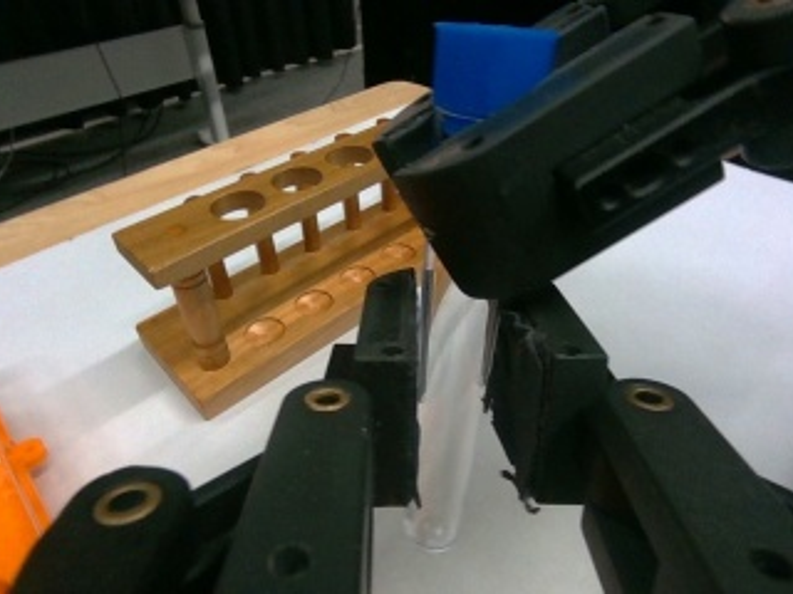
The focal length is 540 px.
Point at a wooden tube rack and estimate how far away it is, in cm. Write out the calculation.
Pixel: (254, 318)
Edges: (238, 180), (313, 350)
Size in the image = √((313 - 238)² + (350 - 180)²) = 186 px
Physical size ≈ 8.9 cm
Distance = focal length · physical size / size in the image = 540 · 8.9 / 186 = 25.8 cm
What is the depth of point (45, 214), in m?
0.412
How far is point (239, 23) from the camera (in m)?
2.115
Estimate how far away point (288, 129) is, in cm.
52.3
